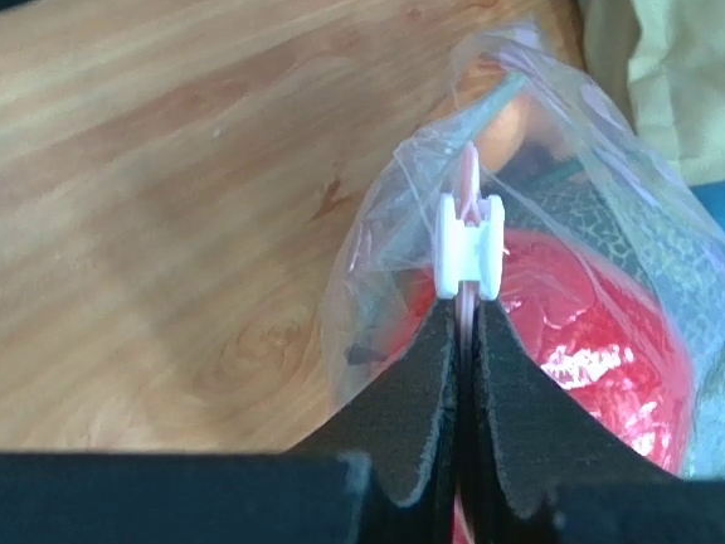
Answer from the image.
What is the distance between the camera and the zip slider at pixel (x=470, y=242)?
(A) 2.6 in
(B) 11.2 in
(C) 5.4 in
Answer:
(C) 5.4 in
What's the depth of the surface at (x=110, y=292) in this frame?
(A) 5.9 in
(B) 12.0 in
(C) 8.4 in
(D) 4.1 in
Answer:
(B) 12.0 in
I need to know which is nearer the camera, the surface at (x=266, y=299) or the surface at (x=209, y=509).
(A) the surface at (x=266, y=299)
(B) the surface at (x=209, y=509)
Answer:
(B) the surface at (x=209, y=509)
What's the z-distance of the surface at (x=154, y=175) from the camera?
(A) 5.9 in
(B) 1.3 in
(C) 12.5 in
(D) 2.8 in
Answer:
(C) 12.5 in
